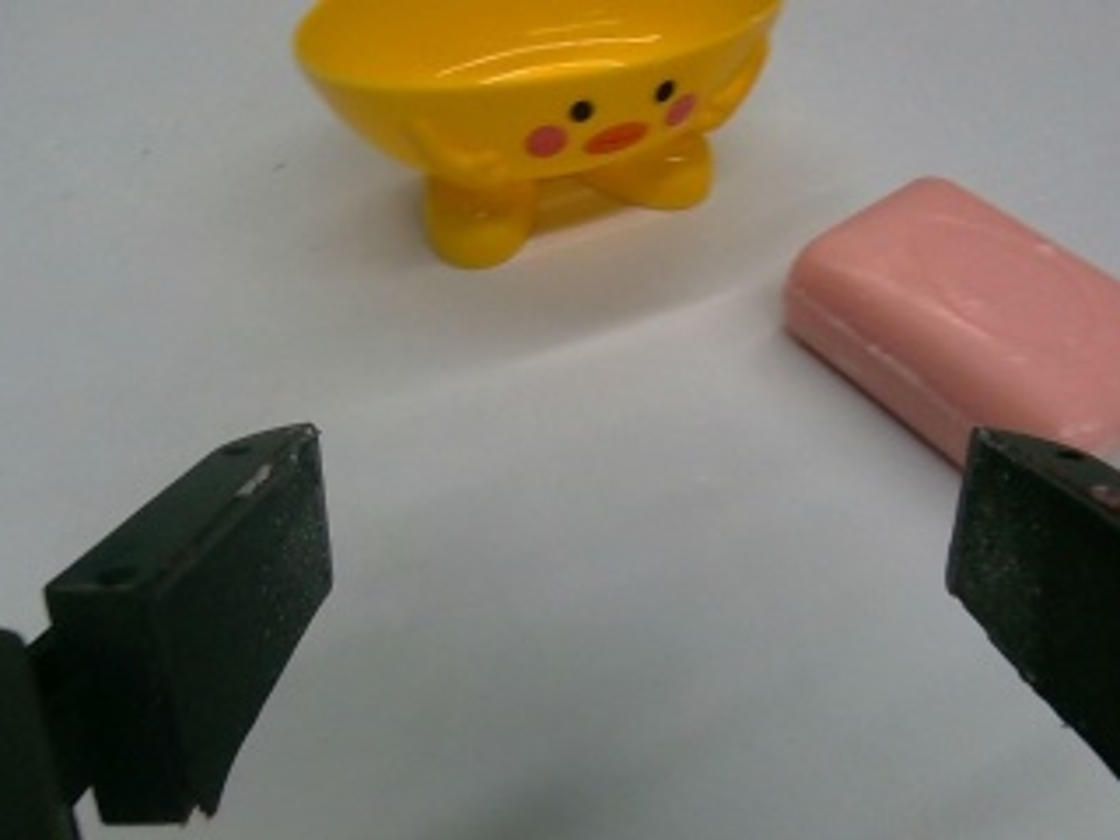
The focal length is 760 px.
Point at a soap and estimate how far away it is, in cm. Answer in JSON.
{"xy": [988, 320], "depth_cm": 16.1}
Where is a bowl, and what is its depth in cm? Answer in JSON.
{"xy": [533, 96], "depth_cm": 16.3}
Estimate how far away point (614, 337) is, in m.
0.196
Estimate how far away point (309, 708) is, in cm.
14.3
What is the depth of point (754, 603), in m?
0.155
